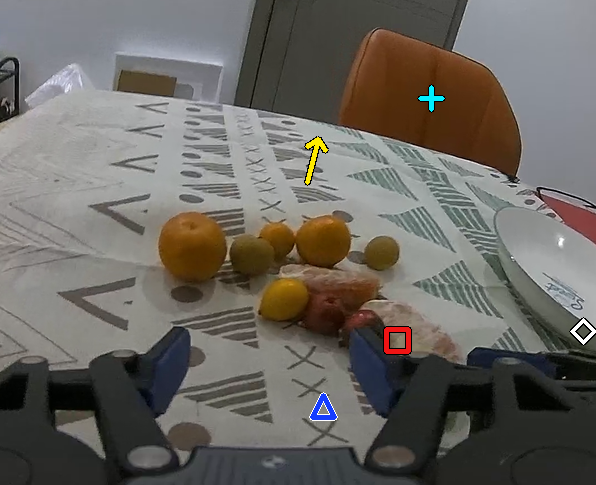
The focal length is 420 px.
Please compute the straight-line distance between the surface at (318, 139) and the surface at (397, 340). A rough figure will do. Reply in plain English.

The estimated distance from the surface at (397, 340) to the surface at (318, 139) is 32cm.

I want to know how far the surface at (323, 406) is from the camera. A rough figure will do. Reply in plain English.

By my estimate, the surface at (323, 406) is 19cm from the camera.

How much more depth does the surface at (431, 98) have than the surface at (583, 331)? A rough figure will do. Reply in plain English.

The camera's distance to the surface at (431, 98) is greater than its distance to the surface at (583, 331) by 59cm.

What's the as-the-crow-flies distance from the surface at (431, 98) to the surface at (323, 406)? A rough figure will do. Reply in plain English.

The segment joining the surface at (431, 98) and the surface at (323, 406) has a length of 81cm.

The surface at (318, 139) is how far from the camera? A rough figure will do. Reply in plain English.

The distance from the camera to the surface at (318, 139) comes out to 50cm.

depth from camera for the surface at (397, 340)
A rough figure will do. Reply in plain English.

The camera is separated from the surface at (397, 340) by 23cm.

